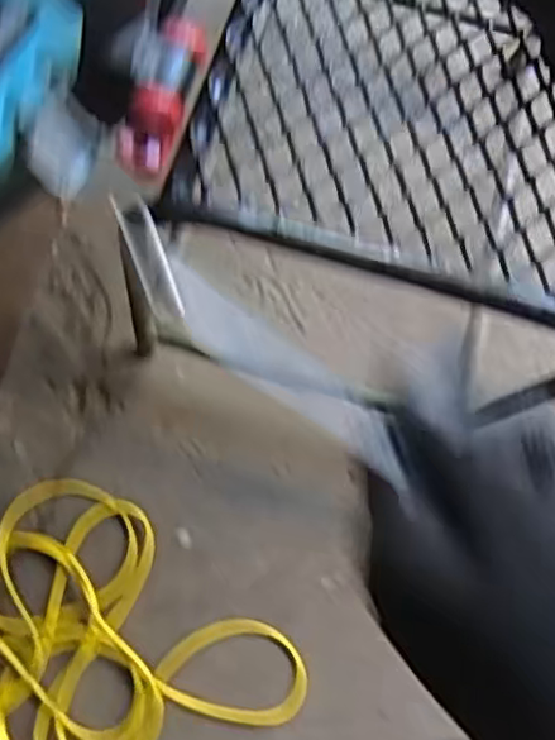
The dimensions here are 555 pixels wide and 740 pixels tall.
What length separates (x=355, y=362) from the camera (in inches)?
45.36

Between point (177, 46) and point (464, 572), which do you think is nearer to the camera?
point (464, 572)

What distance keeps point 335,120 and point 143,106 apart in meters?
0.28

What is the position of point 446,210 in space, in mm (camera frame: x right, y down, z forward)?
(140, -135, 666)

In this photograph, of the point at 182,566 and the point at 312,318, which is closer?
the point at 182,566

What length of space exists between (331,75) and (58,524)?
65.1 cm

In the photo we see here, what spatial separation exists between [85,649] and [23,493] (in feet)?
0.65

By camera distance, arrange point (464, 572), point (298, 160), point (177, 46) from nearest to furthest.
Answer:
point (464, 572) < point (177, 46) < point (298, 160)

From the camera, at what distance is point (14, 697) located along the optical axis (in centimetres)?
97.3

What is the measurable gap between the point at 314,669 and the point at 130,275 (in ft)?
1.73

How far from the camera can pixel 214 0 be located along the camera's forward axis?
3.694 feet

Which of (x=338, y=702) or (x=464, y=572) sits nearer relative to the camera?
(x=464, y=572)

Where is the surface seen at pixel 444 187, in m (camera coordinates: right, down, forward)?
(0.141, -0.157, 0.676)

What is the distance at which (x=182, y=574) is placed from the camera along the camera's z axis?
3.418ft

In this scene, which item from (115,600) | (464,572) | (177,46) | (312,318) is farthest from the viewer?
(312,318)

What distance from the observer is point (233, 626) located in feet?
3.40

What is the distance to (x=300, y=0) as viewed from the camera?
70.5 cm

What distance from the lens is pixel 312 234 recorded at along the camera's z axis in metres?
0.64

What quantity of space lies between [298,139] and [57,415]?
571mm

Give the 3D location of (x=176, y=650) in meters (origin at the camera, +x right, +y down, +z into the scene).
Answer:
(-0.125, 0.329, 1.020)

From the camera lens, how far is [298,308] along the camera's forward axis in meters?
1.15

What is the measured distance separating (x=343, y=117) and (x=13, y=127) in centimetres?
42.9

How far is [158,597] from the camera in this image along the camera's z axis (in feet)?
3.38
